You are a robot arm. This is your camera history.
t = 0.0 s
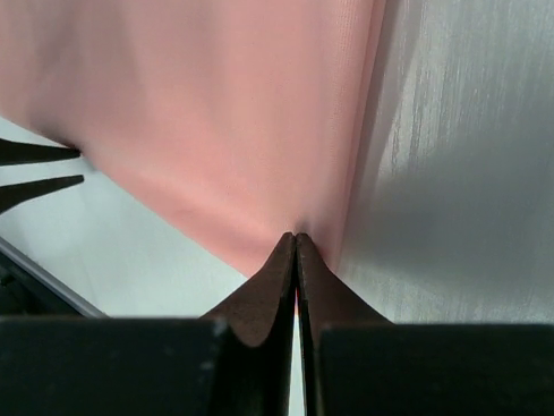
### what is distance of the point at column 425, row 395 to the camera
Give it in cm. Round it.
Roughly 3cm.

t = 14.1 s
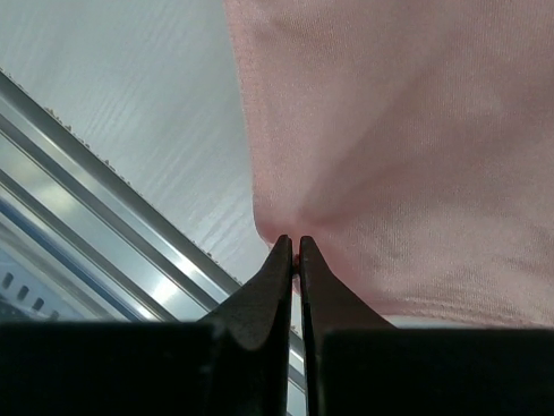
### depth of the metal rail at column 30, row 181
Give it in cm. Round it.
Roughly 22cm.

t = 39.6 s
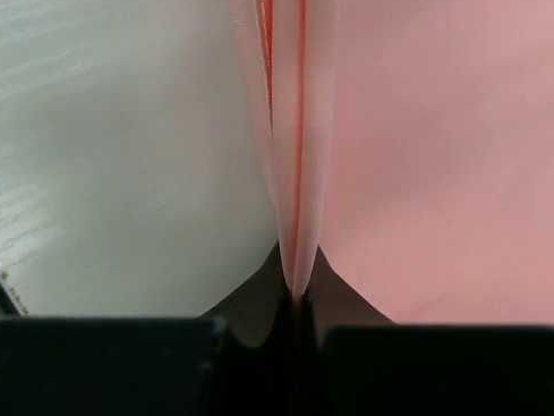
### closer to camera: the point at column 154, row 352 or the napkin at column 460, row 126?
The point at column 154, row 352.

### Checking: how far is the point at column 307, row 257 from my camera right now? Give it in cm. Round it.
Roughly 12cm.

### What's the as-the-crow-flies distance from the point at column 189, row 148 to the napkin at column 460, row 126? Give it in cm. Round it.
Roughly 11cm.

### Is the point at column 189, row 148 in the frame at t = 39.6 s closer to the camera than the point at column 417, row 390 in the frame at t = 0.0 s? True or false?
False.

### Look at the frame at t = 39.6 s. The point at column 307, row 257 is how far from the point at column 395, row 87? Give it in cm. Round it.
Roughly 8cm.

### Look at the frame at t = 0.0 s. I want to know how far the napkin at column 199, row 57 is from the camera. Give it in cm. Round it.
Roughly 15cm.

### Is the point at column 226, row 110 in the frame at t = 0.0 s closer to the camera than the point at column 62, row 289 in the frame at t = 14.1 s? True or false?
True.

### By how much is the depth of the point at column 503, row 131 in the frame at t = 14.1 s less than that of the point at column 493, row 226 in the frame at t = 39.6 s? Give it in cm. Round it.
6cm.

